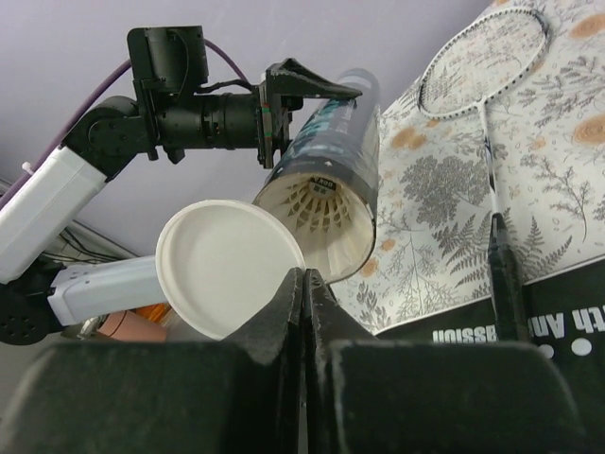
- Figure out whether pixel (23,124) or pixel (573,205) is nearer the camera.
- Pixel (573,205).
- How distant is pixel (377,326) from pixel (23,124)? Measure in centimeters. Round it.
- About 68 centimetres.
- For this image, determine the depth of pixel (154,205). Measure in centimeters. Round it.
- About 75 centimetres.
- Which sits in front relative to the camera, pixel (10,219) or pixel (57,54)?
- Pixel (10,219).
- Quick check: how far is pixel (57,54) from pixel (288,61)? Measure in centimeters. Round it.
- About 46 centimetres.
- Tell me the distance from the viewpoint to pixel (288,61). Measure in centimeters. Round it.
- About 38 centimetres.
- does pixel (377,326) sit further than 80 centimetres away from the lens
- No.
